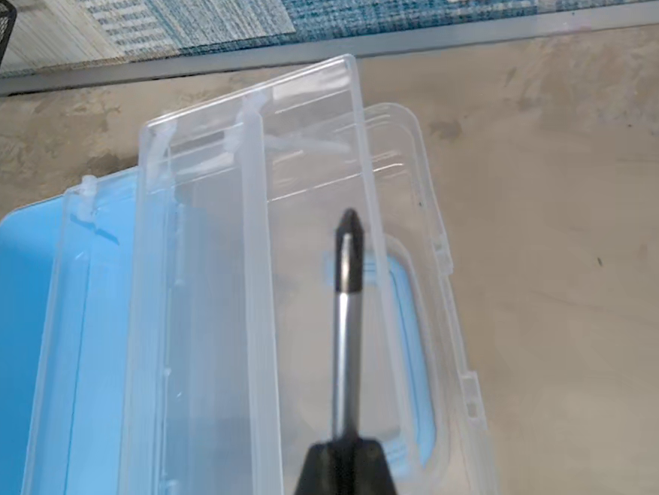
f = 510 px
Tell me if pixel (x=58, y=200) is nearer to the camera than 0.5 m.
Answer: Yes
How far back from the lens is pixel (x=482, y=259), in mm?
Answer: 326 mm
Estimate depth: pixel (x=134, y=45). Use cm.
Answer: 50.9 cm
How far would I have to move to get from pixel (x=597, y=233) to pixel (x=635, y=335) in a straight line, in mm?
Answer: 58 mm
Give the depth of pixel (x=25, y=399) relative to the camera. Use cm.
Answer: 38.0 cm
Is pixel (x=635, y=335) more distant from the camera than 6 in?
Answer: Yes
